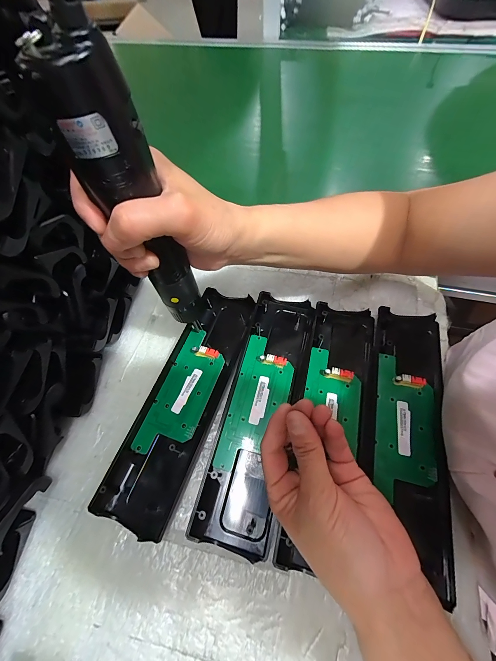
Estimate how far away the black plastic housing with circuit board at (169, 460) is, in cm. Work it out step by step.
Endpoints: (238, 297), (122, 526)
True span: about 26.8 cm
Apparent span = sqrt((238 - 122)^2 + (526 - 297)^2) = 257 px
Focal length: about 280 px
Distance = focal length * true span / apparent span = 280 * 26.8 / 257 = 29.2 cm
